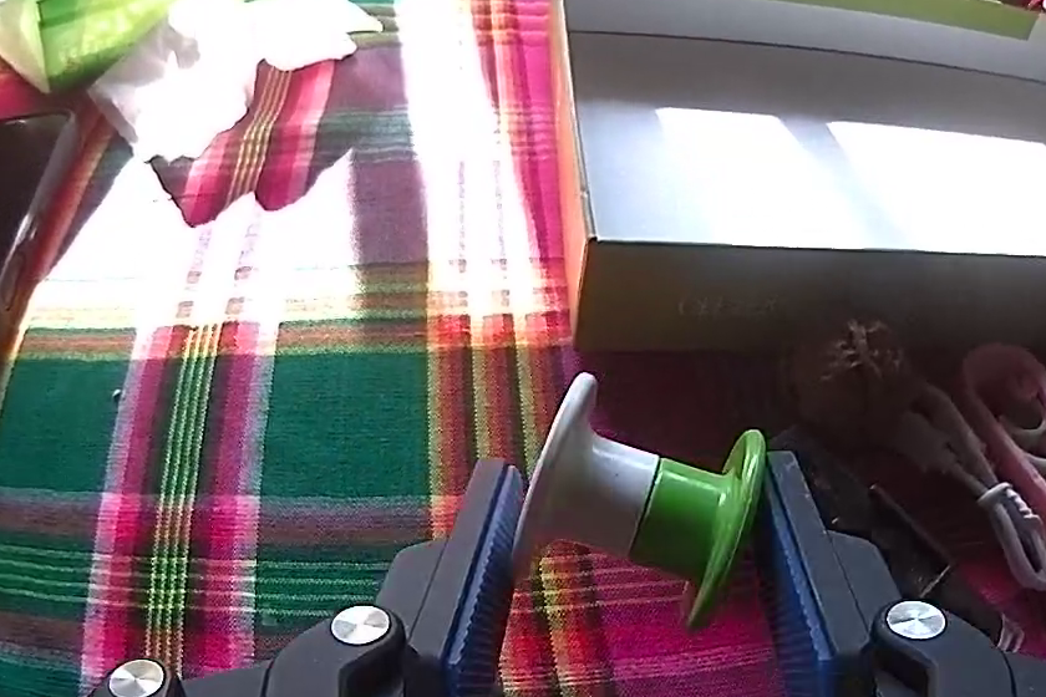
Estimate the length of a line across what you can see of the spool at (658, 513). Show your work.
Actual size ≈ 3.0 cm
Endpoints: (533, 471), (741, 542)
Size in the image = √((741 − 533)² + (542 − 471)²) = 220 px
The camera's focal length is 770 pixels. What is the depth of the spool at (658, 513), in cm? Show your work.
Distance from the camera = focal length × actual size ÷ size in the image = 770 × 3.0 ÷ 220 = 10.5 cm
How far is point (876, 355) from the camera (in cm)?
15.6
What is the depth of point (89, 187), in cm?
19.1
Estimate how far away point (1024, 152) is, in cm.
26.3
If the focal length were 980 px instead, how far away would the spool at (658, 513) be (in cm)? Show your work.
Distance from the camera = focal length × actual size ÷ size in the image = 980 × 3.0 ÷ 220 = 13.4 cm
